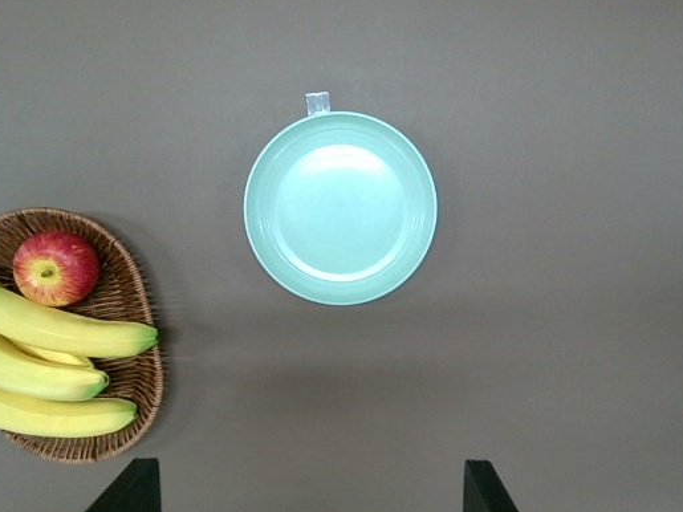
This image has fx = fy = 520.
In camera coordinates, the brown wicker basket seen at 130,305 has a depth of 54.5 centimeters.
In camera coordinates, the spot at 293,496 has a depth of 58.4 centimeters.
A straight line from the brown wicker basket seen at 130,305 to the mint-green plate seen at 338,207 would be 24.5 centimeters long.
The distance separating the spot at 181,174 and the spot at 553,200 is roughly 39.7 centimeters.
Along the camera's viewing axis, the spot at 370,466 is 57.9 centimeters out.
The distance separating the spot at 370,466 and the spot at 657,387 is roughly 33.6 centimeters.
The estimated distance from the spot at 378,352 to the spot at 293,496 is 19.9 centimeters.
